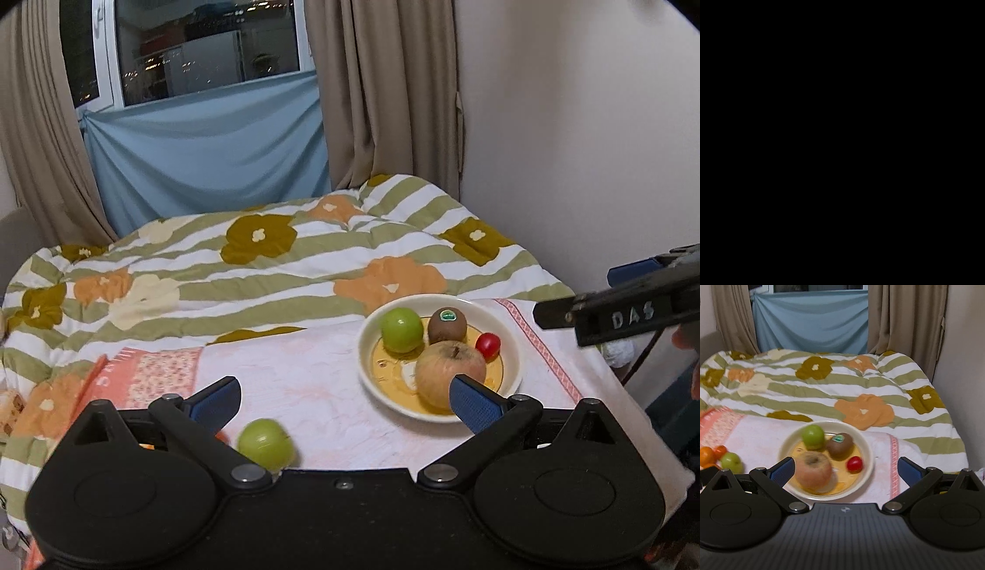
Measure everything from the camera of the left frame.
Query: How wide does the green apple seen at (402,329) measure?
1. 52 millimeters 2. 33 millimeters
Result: 1. 52 millimeters
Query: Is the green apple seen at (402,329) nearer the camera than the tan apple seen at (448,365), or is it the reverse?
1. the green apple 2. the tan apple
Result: 2. the tan apple
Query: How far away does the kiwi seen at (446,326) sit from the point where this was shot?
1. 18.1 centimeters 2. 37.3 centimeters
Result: 2. 37.3 centimeters
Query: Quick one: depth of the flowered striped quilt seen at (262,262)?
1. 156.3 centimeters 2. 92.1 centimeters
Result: 2. 92.1 centimeters
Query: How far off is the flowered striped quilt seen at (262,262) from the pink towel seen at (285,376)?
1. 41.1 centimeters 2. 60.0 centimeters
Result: 2. 60.0 centimeters
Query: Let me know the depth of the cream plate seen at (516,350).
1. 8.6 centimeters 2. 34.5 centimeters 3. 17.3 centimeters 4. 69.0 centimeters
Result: 2. 34.5 centimeters
